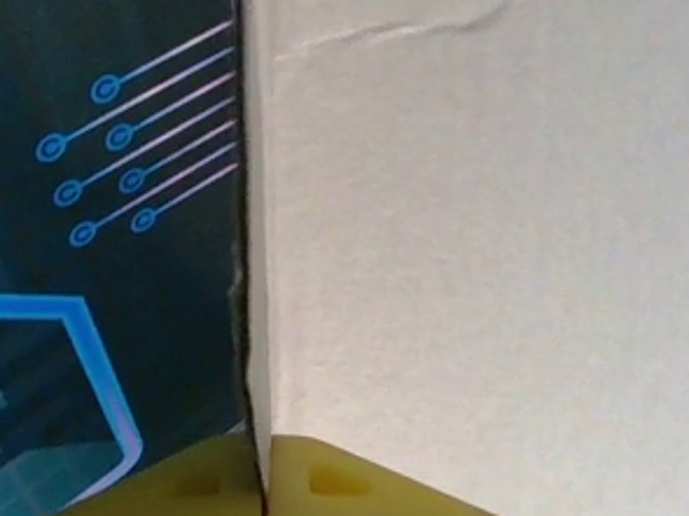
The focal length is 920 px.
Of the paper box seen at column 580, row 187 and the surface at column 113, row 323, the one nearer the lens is the paper box seen at column 580, row 187.
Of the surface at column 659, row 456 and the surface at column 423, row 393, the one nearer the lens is the surface at column 423, row 393.
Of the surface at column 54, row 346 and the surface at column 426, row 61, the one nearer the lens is the surface at column 426, row 61.
